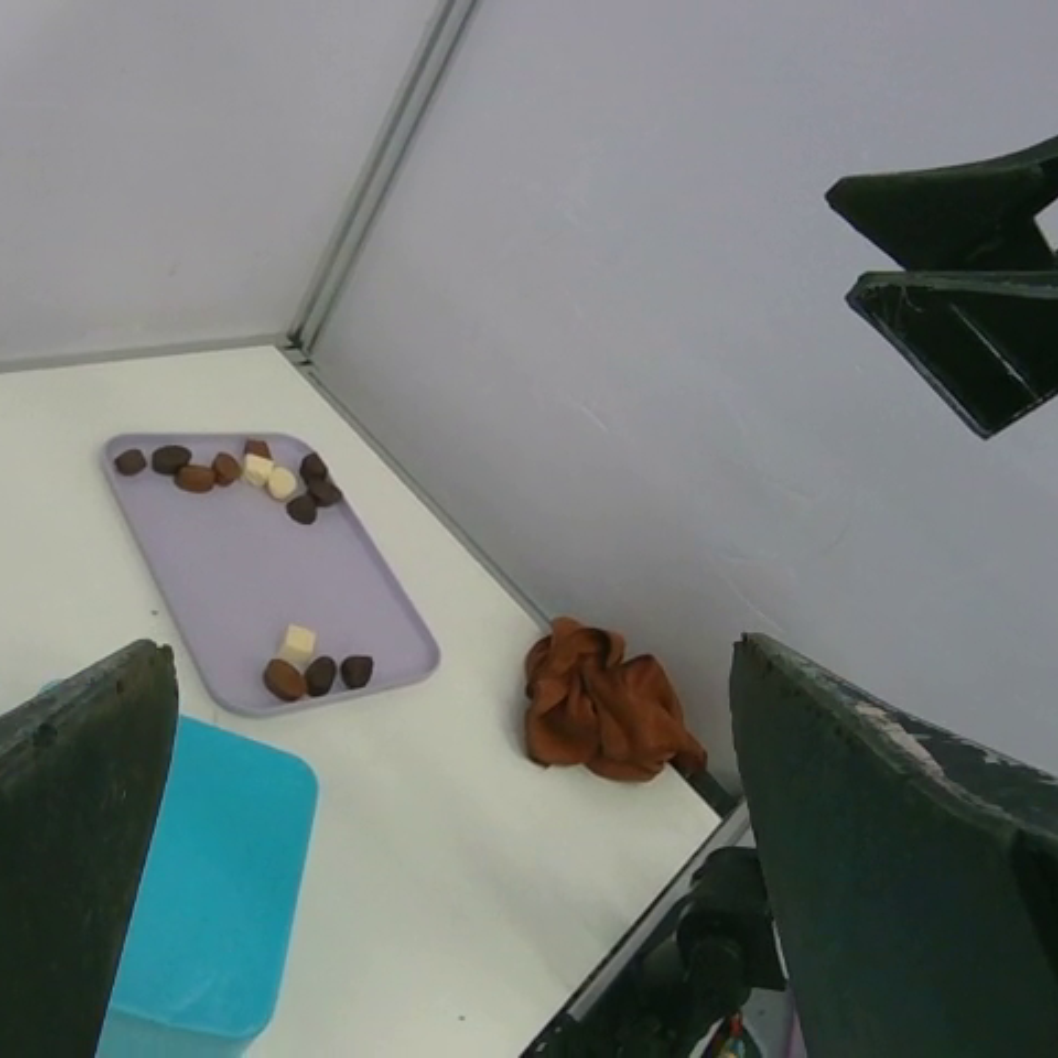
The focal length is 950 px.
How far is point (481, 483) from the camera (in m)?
1.073
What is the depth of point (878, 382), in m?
0.803
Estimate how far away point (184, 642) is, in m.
0.725
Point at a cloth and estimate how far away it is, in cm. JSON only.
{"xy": [607, 726], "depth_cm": 82.7}
